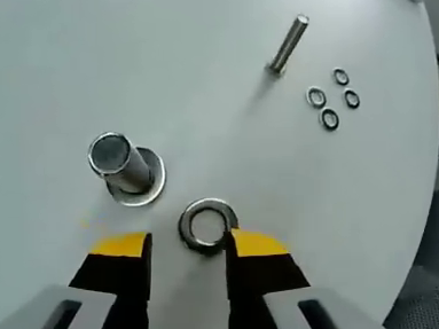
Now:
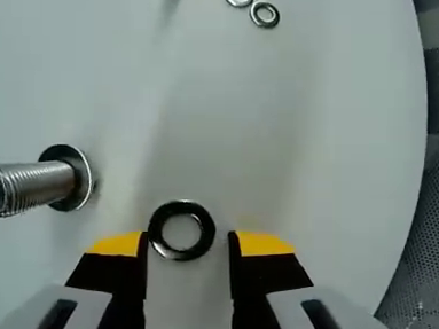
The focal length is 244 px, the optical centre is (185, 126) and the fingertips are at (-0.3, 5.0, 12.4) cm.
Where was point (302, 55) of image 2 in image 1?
[344, 158]
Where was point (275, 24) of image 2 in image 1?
[334, 129]
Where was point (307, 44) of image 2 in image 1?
[350, 151]
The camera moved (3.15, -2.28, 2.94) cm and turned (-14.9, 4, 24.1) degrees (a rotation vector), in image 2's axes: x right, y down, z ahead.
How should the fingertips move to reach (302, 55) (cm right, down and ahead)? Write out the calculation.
Same point in image 1: (344, 158)
Lens distortion: large, but it mostly cancels out here
Without the rotation = (344, 158) rotated by (14.9, -4, -24.1) degrees = (312, 32)
Shift in y = 32 − 55 = -23 px
Pixels from centre = 32 − 126 = -94 px
Depth = (focal length × move down − pixels from centre × move ahead) / shift = (244 × (-2.28) − (-94) × 2.94) / (-23) = (-556.32 − (-276.36)) / (-23) = -279.96 / (-23) = 12.2 cm
Right of the camera ≈ 6.6 cm
Down from the camera ≈ -4.0 cm
From the fingertips = (right, down, depth) − fingertips = (6.6, -4.0, 12.2) − (-0.3, 5.0, 12.4) = (6.9, -9.0, -0.2) cm
Would the fingertips close on that exact spot? no
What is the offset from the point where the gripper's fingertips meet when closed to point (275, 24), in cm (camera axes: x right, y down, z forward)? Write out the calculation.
Same point in image 1: (334, 129)
Lens distortion: too large to triangulate
Depth by eye ≈ 13.1 cm
Right of the camera ≈ 5.5 cm
Down from the camera ≈ -6.1 cm
From the fingertips = (right, down, depth) − fingertips = (5.5, -6.1, 13.1) − (-0.3, 5.0, 12.4) = (5.8, -11.1, 0.7) cm
Would the fingertips close on that exact spot? no
